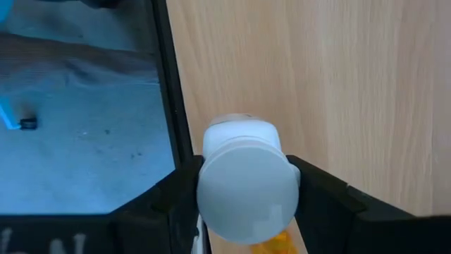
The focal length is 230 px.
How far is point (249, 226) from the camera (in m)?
0.086
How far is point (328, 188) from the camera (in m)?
0.070
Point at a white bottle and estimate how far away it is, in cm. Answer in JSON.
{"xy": [248, 186], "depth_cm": 8.4}
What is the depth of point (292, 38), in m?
0.173
